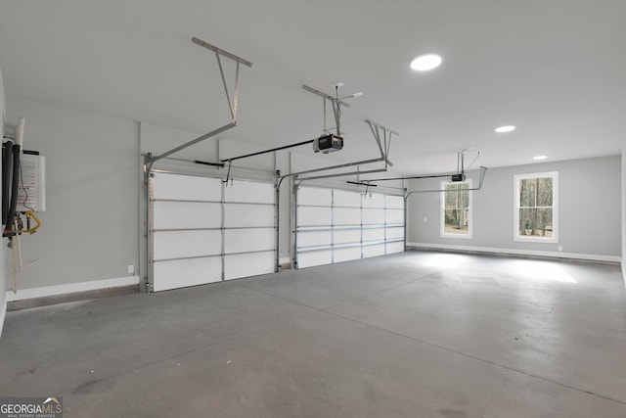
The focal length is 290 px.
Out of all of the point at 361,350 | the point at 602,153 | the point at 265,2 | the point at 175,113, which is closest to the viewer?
the point at 265,2

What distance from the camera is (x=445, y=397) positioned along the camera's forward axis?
2014 millimetres

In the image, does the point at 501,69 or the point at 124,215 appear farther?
the point at 124,215

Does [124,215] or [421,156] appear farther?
[421,156]

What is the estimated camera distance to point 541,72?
3.05 m

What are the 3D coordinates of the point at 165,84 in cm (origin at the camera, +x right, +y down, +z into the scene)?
(-174, -147, 344)

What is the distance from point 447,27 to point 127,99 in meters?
3.87

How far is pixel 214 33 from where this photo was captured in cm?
241

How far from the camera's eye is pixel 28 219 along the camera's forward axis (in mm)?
3428

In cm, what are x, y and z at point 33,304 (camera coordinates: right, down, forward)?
(-375, 129, 391)

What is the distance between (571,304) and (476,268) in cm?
292

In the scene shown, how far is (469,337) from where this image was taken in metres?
3.03

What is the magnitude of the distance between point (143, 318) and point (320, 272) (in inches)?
147

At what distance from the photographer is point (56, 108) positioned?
13.5 ft

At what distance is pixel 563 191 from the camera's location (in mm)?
8094

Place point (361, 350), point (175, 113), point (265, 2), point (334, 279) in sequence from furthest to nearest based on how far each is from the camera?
point (334, 279) > point (175, 113) > point (361, 350) > point (265, 2)

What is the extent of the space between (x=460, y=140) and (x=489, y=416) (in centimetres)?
521

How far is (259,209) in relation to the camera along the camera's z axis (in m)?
6.36

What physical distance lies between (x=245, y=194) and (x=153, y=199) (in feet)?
5.79

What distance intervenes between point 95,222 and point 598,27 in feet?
20.2

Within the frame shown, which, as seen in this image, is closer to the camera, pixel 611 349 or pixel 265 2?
pixel 265 2

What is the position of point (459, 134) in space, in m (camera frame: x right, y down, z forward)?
(2.74, -1.39, 5.46)

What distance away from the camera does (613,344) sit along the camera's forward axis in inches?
113
